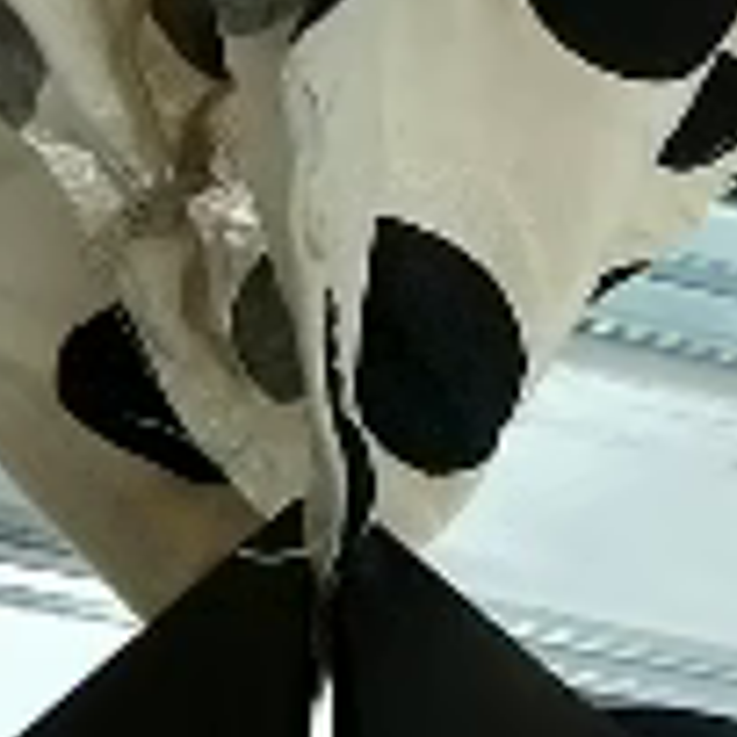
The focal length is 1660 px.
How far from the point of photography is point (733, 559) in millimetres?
409

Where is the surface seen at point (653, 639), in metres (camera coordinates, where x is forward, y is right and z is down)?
(0.424, 0.072, 0.069)

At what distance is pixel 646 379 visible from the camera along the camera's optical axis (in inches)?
14.80

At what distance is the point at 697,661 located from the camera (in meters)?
0.43

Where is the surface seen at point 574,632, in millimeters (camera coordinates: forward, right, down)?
(420, 52, 67)

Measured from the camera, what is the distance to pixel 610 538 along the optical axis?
404mm

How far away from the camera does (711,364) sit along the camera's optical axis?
1.228ft

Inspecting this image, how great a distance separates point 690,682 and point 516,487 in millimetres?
81

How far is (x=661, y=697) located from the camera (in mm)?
434

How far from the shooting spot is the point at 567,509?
398 millimetres

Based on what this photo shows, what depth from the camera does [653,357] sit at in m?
0.37

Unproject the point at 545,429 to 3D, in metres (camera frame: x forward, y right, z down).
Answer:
(0.384, 0.041, 0.014)

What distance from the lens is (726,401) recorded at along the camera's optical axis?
14.95 inches
